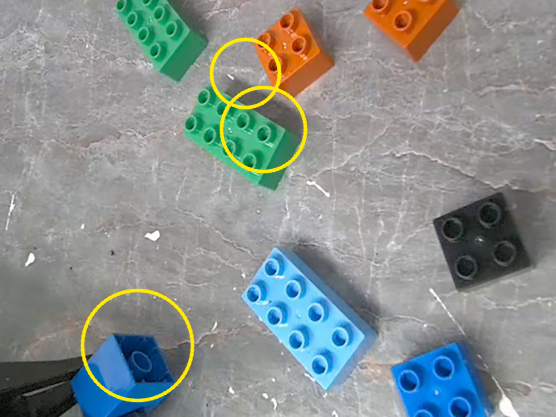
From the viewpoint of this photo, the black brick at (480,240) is 9.2 inches away.
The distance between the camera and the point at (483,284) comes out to 9.5 inches.
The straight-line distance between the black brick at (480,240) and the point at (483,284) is 0.8 inches.
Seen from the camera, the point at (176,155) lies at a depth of 13.7 inches.
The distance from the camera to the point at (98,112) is 15.4 inches.
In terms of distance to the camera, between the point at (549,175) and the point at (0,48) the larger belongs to the point at (0,48).
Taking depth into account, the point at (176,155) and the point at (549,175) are 8.4 inches apart.
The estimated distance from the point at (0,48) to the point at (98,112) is 5.5 inches.
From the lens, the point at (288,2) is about 12.8 inches away.
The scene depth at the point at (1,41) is 18.1 inches.
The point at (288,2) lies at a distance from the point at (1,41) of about 10.8 inches.
